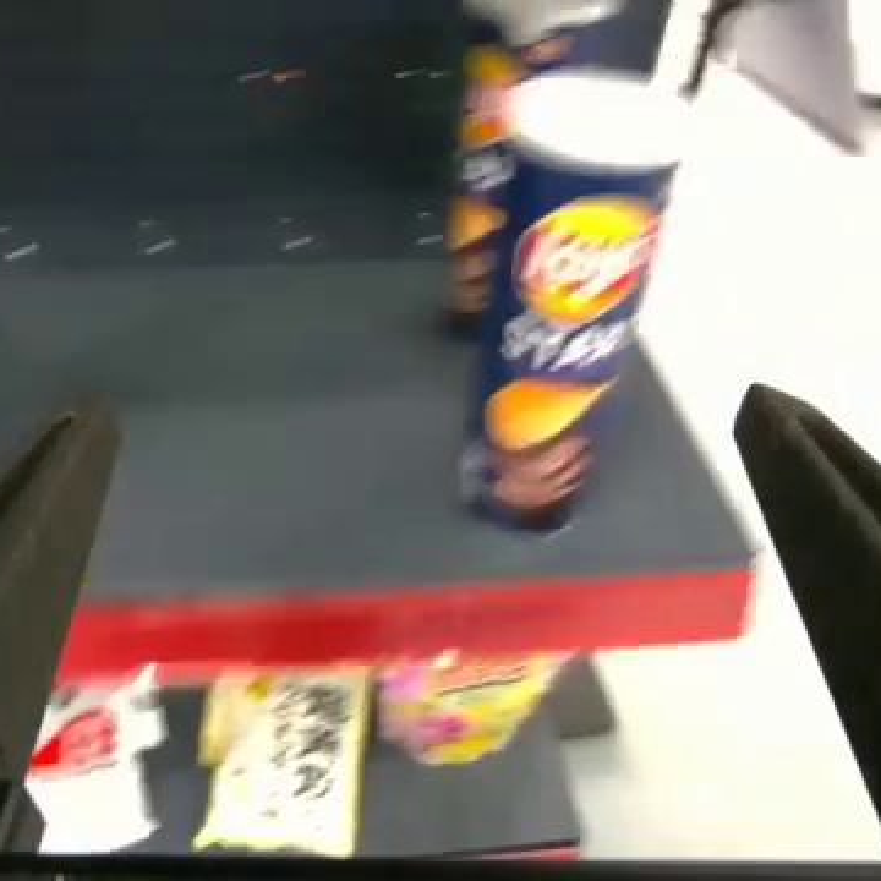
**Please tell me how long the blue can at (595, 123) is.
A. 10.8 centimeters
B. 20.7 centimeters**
B

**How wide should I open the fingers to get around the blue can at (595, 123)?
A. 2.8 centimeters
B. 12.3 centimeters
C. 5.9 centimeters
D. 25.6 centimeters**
C

